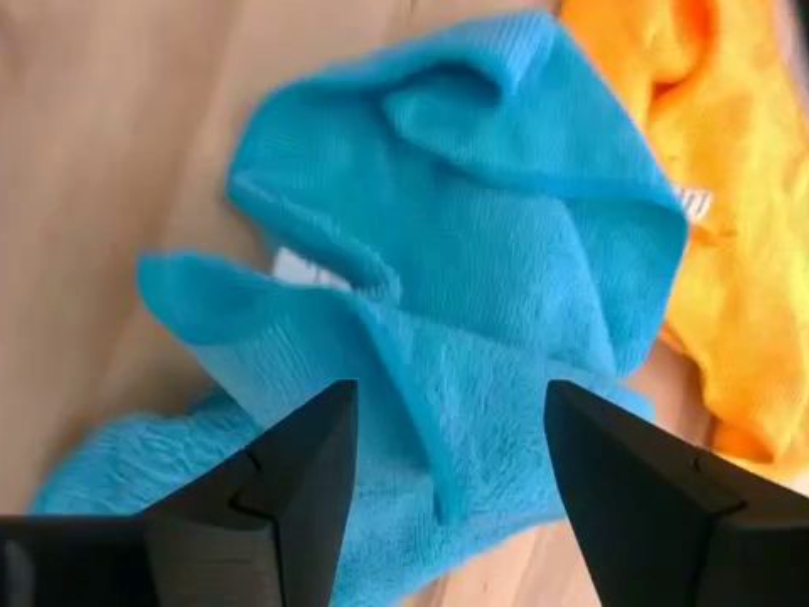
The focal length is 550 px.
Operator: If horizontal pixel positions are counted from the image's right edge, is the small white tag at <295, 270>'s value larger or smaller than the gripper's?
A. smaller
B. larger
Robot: B.
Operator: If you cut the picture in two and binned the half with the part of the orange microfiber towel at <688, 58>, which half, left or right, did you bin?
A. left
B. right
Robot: B.
